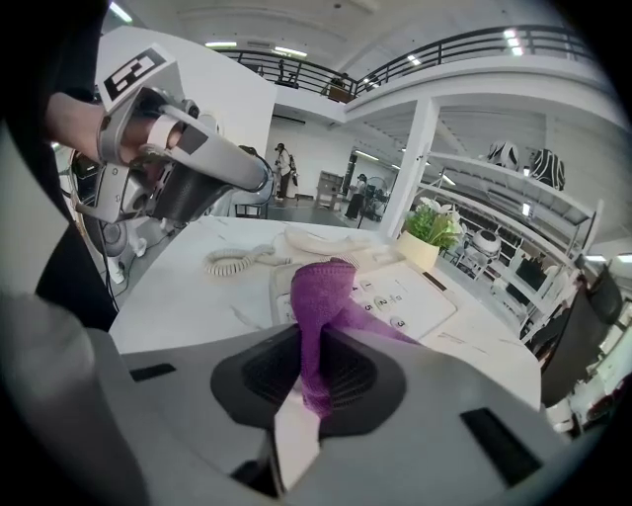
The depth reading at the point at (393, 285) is 7 inches.
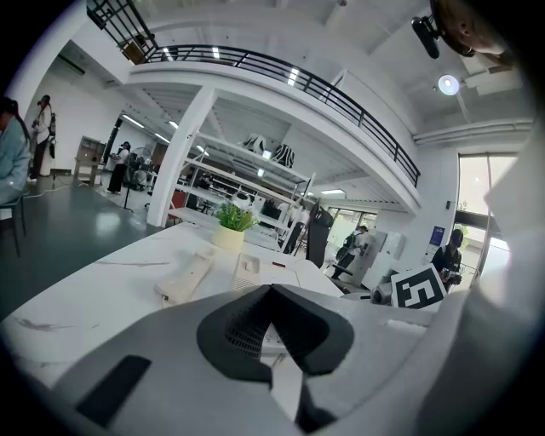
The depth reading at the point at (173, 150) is 58 inches.
